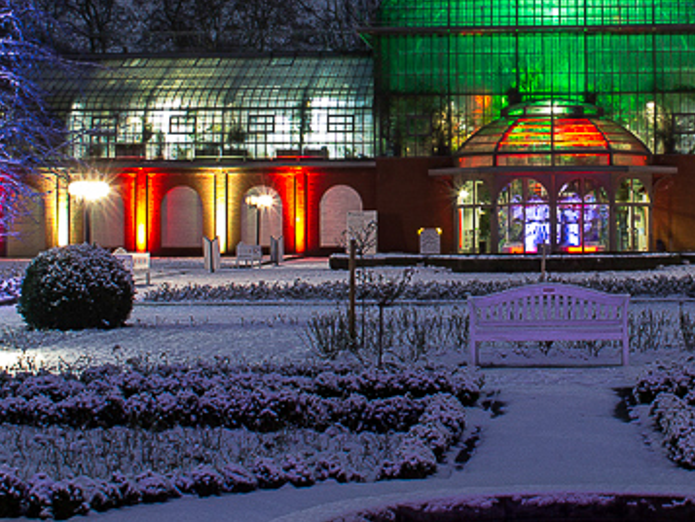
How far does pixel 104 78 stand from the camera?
148ft

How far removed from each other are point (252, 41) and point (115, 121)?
13.5 m

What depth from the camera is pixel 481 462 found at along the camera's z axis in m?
10.3

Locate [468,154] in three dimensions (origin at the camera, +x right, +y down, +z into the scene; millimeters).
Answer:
(3377, -2967, 37793)

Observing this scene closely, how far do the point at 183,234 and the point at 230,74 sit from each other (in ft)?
18.0

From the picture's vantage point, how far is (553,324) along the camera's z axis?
16.0 meters

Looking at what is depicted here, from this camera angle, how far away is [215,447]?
11.3 meters

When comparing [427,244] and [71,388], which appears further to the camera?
[427,244]

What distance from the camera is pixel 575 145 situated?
1429 inches

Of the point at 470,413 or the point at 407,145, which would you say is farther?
the point at 407,145

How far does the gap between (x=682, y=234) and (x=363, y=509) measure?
32389 millimetres

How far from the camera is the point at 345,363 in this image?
15736mm

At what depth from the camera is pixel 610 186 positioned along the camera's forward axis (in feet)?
119

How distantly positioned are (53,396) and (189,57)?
1307 inches

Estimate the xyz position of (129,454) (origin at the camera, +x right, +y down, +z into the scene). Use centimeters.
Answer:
(-164, 147, 1100)

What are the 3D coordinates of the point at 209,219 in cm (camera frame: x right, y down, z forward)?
(-417, -134, 4276)

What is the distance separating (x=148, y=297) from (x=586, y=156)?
47.6 feet

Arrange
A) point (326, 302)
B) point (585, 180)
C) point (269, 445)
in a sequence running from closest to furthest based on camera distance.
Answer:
point (269, 445) → point (326, 302) → point (585, 180)

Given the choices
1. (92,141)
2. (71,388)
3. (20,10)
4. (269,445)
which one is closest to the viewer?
(269,445)

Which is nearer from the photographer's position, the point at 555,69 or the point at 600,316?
the point at 600,316

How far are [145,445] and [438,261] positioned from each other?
71.0ft

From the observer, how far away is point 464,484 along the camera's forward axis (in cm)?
940

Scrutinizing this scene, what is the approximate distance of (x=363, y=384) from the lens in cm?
1358
